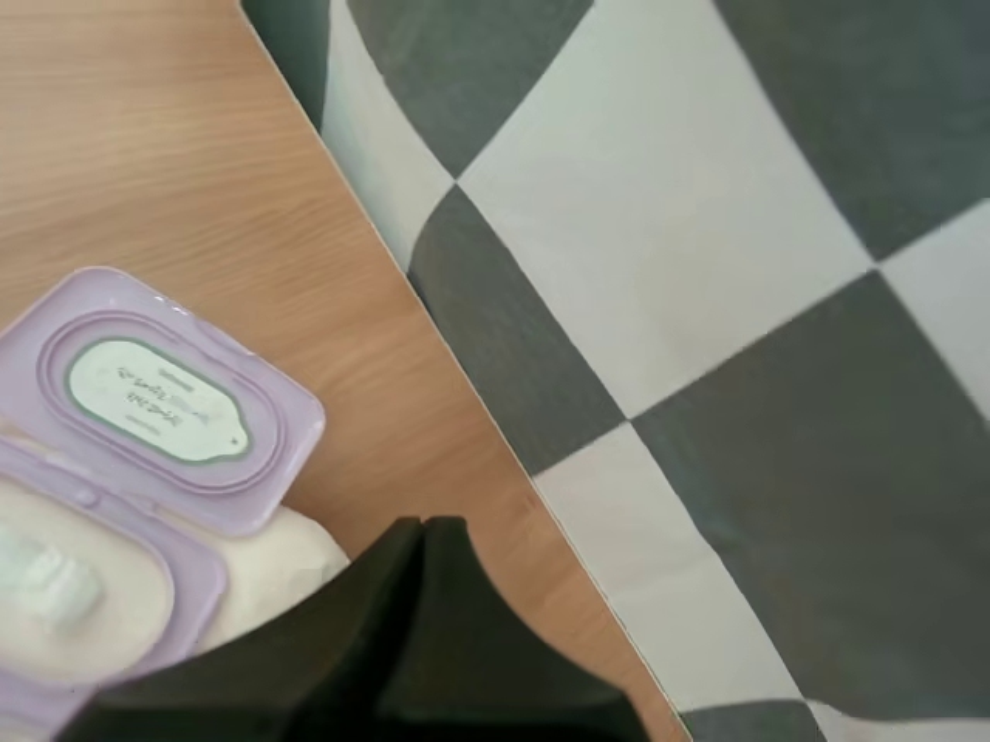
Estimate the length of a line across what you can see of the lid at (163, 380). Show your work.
Physical size ≈ 6.6 cm
Endpoints: (107, 471), (201, 321)
Size in the image = √((201 - 107)² + (471 - 321)²) = 177 px
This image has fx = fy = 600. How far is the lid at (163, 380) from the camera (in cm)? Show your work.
Distance from the camera = focal length · physical size / size in the image = 600 · 6.6 / 177 = 22.4 cm
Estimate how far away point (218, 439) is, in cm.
23.1
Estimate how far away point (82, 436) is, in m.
0.206
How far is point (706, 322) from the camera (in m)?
0.240
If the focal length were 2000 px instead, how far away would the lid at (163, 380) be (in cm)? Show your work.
Distance from the camera = focal length · physical size / size in the image = 2000 · 6.6 / 177 = 74.6 cm
